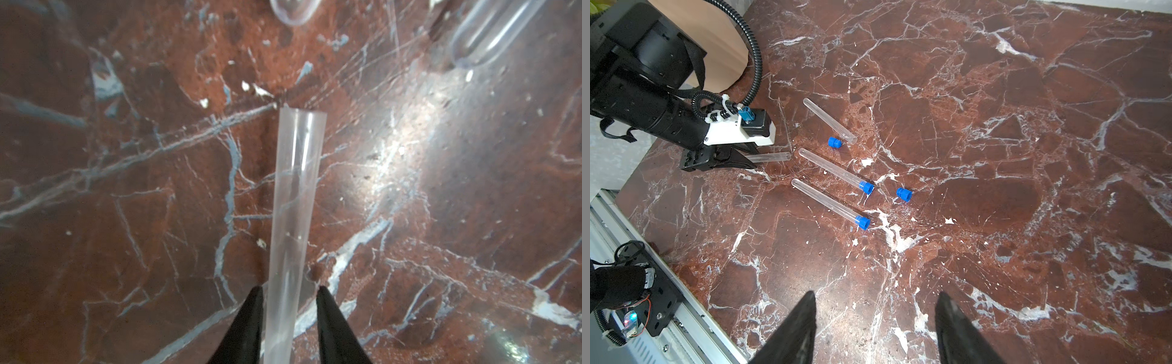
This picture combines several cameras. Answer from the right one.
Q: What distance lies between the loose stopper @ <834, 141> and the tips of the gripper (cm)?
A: 30.2
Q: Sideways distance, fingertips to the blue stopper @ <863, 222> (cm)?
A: left by 1.9
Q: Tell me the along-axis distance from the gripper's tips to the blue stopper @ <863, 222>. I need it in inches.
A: 7.5
